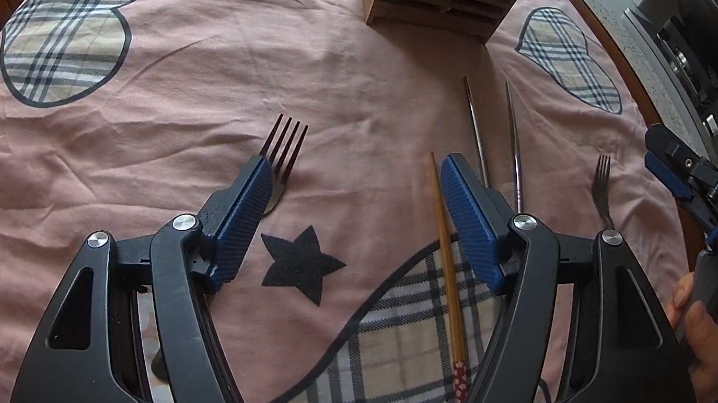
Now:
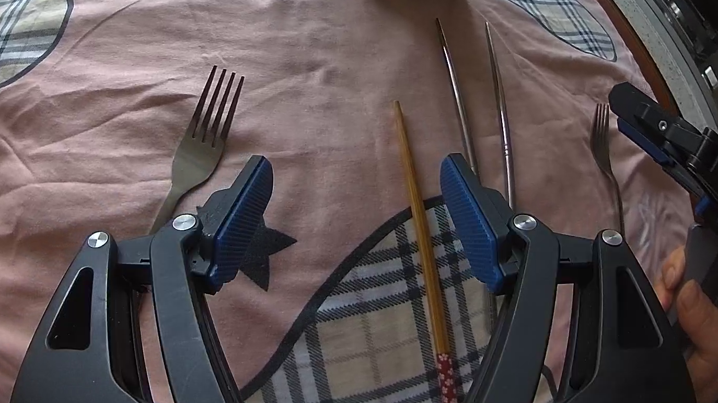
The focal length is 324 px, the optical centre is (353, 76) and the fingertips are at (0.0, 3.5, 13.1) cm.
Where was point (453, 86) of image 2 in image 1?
[477, 138]
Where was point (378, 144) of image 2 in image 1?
[414, 187]
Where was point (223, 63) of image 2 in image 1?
[283, 110]
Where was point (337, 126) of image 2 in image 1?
[381, 170]
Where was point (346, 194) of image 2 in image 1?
[387, 228]
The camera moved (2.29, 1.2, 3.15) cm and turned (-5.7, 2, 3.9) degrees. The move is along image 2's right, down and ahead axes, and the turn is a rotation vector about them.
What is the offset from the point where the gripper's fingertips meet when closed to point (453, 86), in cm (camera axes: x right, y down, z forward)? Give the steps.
Match in image 1: (477, 138)
Lens distortion: too large to triangulate
Depth ≈ 20.9 cm
Right of the camera ≈ 6.7 cm
Down from the camera ≈ 0.7 cm
From the fingertips = (right, down, depth) - fingertips = (6.7, 0.7, 20.9) - (0.0, 3.5, 13.1) = (6.7, -2.8, 7.8) cm
Between the fingers? no
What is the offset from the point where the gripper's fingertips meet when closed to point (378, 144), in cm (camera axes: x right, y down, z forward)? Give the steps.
Match in image 1: (414, 187)
Lens distortion: too large to triangulate
Depth ≈ 17.2 cm
Right of the camera = (x - centre x) × depth / focal length = (378 - 353) × 17.2 / 324 = 1.3 cm
Down from the camera = (y - centre y) × depth / focal length = (144 - 76) × 17.2 / 324 = 3.6 cm
From the fingertips = (right, down, depth) - fingertips = (1.3, 3.6, 17.2) - (0.0, 3.5, 13.1) = (1.3, 0.1, 4.1) cm
Between the fingers? no
